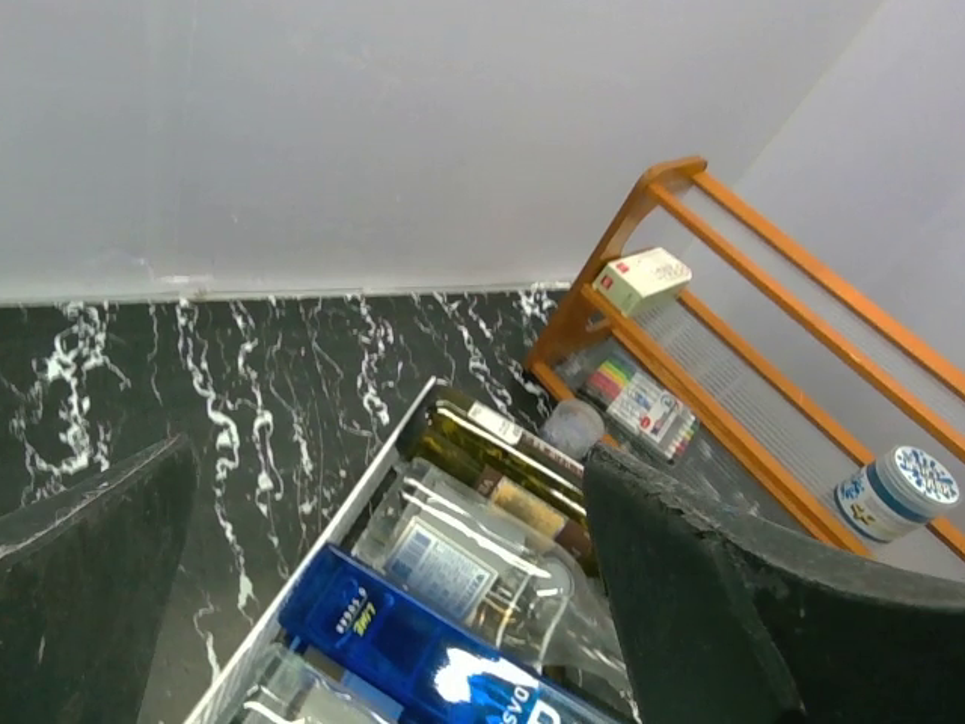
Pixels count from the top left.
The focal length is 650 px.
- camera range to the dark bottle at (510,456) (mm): 512
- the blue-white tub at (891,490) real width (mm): 67
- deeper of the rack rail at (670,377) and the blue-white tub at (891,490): rack rail
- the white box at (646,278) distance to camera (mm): 706
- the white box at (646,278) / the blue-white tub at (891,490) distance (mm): 298
